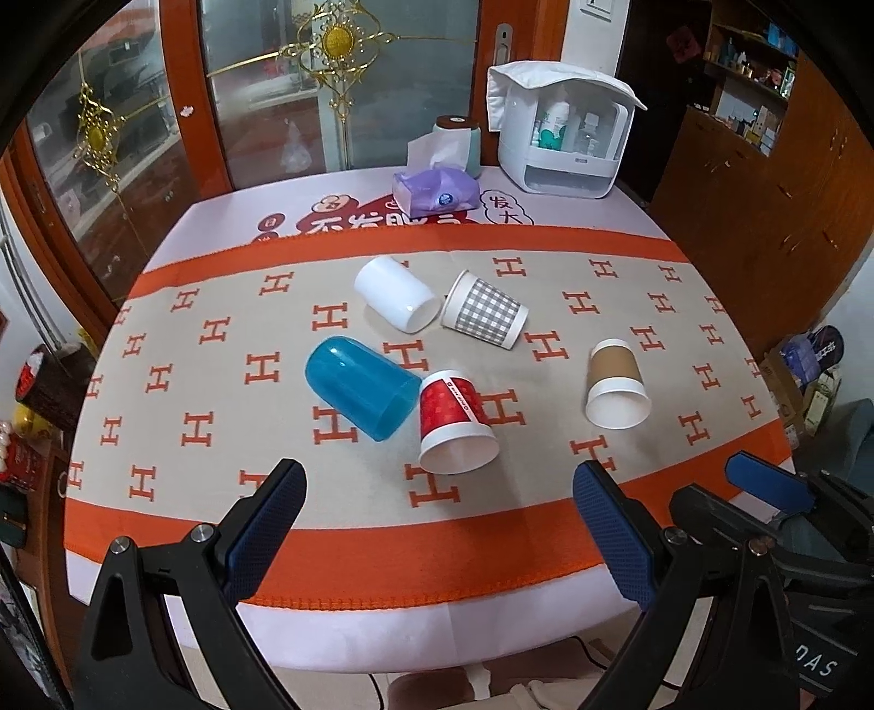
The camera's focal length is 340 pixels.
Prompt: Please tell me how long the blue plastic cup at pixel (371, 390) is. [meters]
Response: 0.111

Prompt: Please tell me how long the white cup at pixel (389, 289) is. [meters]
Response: 0.101

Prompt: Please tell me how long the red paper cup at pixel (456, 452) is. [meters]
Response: 0.094

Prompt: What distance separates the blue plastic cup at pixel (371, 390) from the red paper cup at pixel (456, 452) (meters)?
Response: 0.097

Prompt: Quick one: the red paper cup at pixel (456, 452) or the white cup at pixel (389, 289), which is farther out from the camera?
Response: white cup

